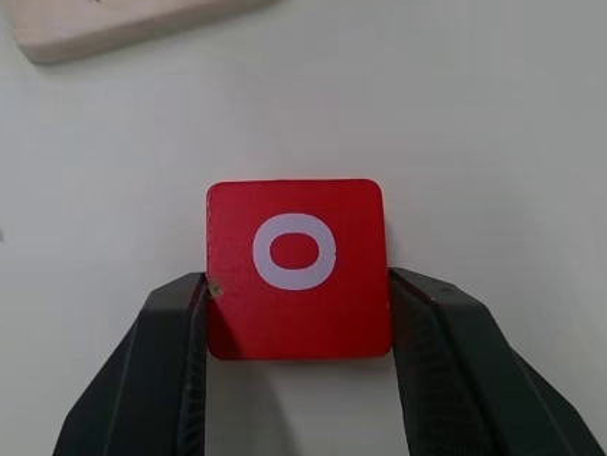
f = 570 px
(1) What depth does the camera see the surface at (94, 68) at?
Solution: 12.7 centimetres
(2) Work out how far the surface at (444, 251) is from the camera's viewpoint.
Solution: 12.2 centimetres
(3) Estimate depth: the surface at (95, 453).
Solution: 5.8 centimetres
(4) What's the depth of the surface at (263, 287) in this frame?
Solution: 9.5 centimetres
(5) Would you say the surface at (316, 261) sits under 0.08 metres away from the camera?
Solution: no
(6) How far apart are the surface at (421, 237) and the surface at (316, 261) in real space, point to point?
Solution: 3.5 centimetres
